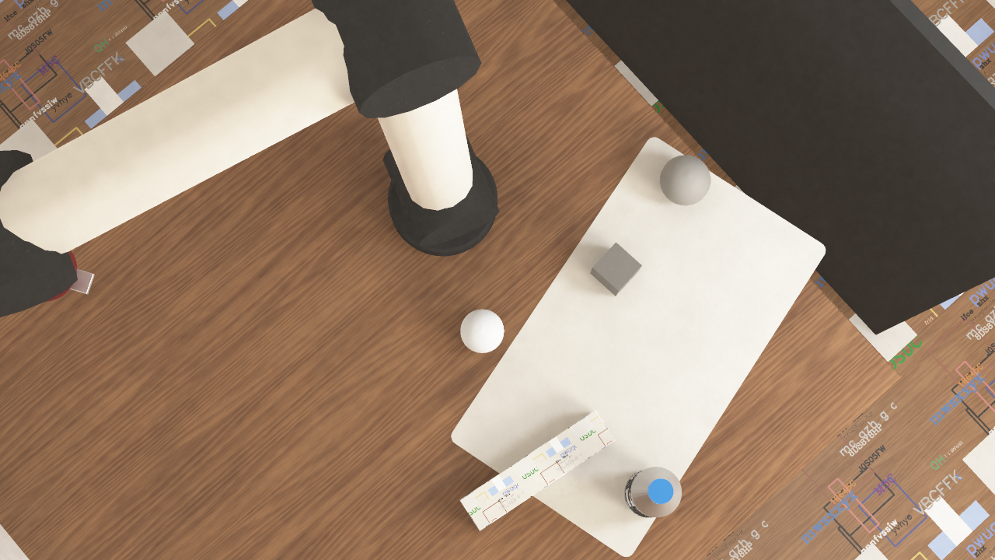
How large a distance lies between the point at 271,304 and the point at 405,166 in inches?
16.98

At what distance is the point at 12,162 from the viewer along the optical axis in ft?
4.334

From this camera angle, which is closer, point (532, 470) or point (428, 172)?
point (428, 172)

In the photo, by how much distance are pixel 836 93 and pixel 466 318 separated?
69.6 centimetres

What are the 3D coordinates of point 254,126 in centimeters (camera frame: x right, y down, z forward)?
(-20.4, -12.9, 124.8)

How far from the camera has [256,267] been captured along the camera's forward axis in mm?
1969

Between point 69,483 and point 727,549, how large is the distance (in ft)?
4.447

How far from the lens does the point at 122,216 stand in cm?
130.0

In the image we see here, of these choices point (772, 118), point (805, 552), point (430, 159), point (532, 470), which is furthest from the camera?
point (805, 552)

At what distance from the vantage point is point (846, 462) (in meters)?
2.844

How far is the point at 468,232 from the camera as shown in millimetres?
1943

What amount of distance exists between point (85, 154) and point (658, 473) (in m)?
0.841

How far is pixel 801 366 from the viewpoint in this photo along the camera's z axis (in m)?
1.953

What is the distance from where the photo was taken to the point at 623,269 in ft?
6.316

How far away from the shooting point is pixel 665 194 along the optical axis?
1.955 meters

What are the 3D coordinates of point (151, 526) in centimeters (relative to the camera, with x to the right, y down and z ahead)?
(-44.5, 31.7, 191.4)

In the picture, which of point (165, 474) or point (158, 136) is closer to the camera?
point (158, 136)
